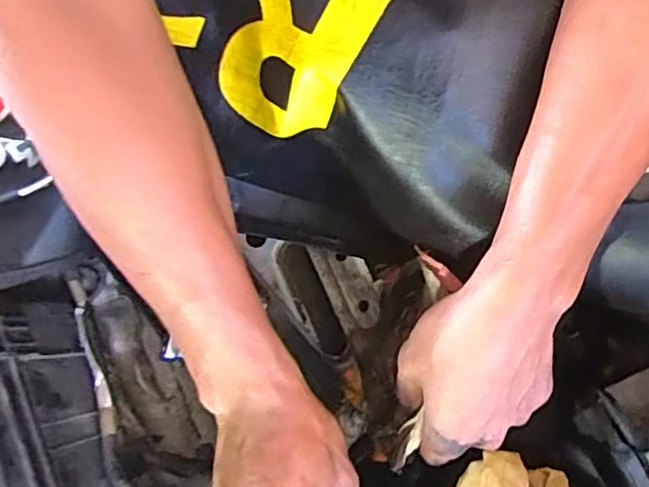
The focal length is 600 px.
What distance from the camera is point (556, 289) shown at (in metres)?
0.30

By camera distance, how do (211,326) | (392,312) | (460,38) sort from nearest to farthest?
(460,38) → (211,326) → (392,312)

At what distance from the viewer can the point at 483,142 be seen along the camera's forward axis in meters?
0.33

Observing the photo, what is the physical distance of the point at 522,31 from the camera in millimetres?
309

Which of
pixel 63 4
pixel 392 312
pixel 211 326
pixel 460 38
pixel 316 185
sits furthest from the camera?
pixel 392 312

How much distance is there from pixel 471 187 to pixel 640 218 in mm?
98

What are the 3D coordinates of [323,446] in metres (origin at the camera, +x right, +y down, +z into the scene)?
(0.003, 0.124, 0.376)

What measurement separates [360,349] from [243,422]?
0.450 feet

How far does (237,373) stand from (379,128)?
0.17 meters

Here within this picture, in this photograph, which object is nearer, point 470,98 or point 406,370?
point 470,98

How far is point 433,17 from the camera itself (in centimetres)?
30.8

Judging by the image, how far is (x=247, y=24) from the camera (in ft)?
1.18

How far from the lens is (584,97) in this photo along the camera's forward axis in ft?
0.91

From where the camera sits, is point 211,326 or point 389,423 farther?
point 389,423

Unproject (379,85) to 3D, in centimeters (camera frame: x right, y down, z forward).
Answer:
(3.2, -8.7, 32.5)

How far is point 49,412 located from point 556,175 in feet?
1.21

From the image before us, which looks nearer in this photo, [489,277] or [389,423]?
[489,277]

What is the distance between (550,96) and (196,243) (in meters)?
0.20

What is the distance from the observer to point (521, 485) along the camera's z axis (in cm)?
37.0

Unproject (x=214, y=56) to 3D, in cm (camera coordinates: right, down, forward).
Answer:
(-6.4, -11.5, 37.7)

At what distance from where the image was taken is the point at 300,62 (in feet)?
1.09

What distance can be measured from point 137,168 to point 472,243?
191 millimetres

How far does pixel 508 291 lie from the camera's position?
0.30 meters
